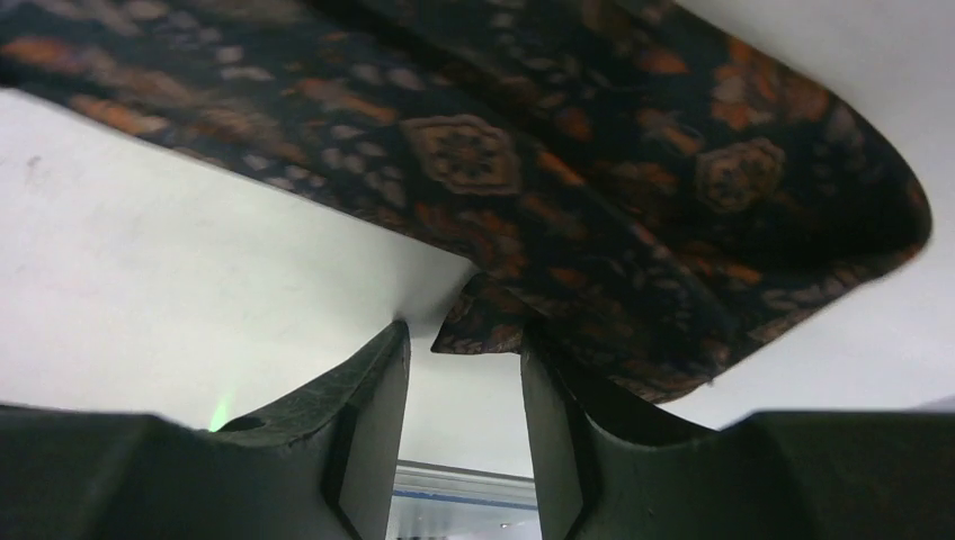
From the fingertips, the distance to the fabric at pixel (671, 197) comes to 7.5 centimetres.
